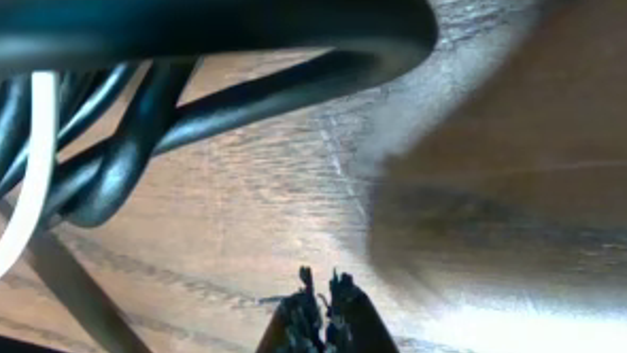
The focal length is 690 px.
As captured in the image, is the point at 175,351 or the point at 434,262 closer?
the point at 434,262

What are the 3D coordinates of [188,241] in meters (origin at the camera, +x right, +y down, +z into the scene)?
(-0.023, 0.012, 0.127)

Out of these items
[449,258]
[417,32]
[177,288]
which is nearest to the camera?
[417,32]

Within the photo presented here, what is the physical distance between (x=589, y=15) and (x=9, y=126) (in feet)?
0.229

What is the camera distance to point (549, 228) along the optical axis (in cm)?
9.2

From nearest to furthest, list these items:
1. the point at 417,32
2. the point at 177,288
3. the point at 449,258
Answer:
the point at 417,32 → the point at 449,258 → the point at 177,288

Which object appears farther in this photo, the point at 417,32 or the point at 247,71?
the point at 247,71

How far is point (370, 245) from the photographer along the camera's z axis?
107 mm

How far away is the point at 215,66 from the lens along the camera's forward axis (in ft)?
0.349

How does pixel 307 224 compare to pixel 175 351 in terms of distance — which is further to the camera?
pixel 175 351

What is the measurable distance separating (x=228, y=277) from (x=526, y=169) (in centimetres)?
5.9

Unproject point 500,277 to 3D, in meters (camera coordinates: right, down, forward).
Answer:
(0.026, 0.014, 0.099)

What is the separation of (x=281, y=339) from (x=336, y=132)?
0.031 m

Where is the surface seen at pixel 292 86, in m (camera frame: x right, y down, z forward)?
(-0.003, -0.012, 0.088)

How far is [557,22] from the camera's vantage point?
7.9 cm

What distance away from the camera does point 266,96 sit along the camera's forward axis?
3.54 inches

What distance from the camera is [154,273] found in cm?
13.5

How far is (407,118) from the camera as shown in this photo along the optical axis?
0.094 meters

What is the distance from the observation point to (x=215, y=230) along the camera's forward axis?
12.2cm

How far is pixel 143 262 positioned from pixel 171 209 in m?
0.017

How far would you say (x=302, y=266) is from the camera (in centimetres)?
11.5

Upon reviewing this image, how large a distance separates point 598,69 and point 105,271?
10.4 cm

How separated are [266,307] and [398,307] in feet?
0.084
